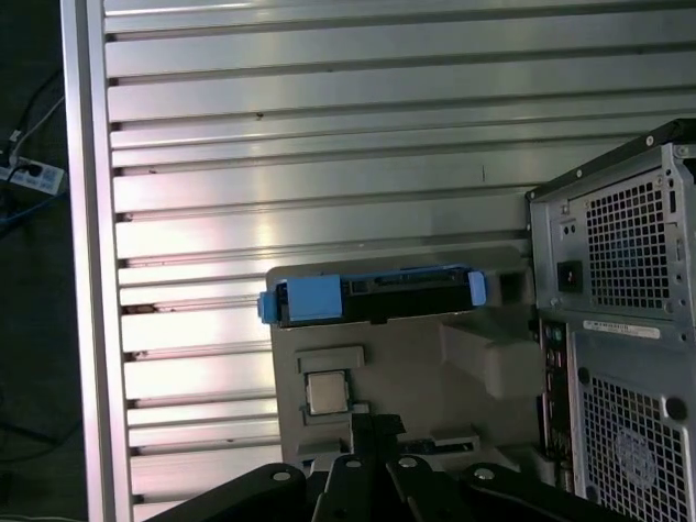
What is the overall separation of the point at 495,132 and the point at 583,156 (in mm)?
82

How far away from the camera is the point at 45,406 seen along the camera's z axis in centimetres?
114.7

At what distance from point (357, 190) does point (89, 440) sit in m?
0.310

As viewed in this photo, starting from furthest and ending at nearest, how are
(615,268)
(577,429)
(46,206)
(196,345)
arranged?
(46,206), (196,345), (577,429), (615,268)

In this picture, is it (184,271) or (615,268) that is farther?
(184,271)

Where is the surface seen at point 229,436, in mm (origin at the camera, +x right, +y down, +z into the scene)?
(-101, 149, 366)

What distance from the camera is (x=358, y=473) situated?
106mm

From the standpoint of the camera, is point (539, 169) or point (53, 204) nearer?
point (539, 169)

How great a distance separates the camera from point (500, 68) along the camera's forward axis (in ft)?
1.279

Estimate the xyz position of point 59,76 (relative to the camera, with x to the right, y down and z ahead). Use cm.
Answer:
(-81.4, -52.2, 122.0)

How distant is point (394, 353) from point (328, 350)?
0.056m

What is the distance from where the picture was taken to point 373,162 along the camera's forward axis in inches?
15.04

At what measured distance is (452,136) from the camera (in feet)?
1.264

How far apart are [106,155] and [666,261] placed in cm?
41.3

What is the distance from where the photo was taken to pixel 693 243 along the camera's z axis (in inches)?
8.23

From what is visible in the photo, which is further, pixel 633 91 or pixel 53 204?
pixel 53 204

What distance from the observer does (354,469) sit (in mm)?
109

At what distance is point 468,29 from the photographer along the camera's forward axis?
39.1 centimetres

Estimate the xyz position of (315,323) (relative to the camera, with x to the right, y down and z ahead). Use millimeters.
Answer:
(-17, 32, 219)

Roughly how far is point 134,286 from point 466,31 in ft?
1.209

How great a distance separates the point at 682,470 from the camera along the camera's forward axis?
221mm

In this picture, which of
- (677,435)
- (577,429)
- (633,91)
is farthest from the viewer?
(633,91)

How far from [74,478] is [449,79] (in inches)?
52.96
